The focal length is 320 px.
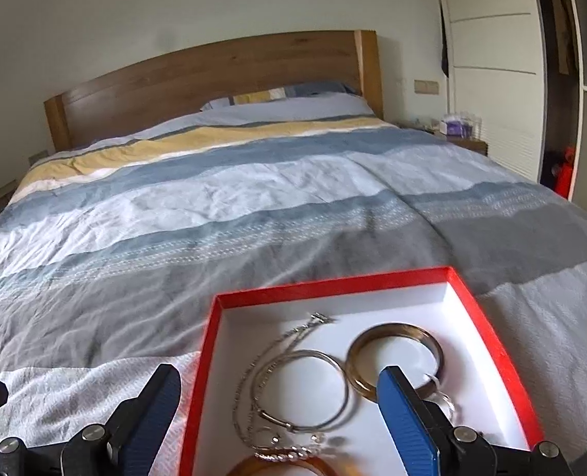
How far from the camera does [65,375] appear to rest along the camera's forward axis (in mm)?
221

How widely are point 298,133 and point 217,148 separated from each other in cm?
29.8

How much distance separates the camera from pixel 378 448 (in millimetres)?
158

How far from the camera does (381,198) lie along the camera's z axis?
0.476 m

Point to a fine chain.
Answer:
(279, 342)

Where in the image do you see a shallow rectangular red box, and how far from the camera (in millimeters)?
(197,398), 175 millimeters

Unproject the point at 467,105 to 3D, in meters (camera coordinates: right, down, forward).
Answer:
(1.009, -0.814, 1.554)

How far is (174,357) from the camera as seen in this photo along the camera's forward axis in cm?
24.3

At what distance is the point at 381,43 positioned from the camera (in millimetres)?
1529

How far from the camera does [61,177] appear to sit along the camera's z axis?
104.4cm

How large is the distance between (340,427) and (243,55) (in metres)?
1.677

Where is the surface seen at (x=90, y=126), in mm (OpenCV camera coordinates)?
(-1107, -668, 1440)

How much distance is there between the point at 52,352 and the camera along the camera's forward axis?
0.248 m

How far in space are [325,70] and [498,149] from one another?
0.987m

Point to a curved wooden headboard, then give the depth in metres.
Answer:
[215,84], 1.476 metres

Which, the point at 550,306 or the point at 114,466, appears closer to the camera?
the point at 114,466

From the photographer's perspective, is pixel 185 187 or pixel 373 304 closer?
pixel 373 304

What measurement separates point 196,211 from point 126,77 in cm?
138.1

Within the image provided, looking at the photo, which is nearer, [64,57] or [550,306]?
[550,306]

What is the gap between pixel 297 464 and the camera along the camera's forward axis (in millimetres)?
155

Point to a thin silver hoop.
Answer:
(298, 390)

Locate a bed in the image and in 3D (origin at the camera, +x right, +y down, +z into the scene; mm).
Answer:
(221, 223), at (-109, -24, 473)
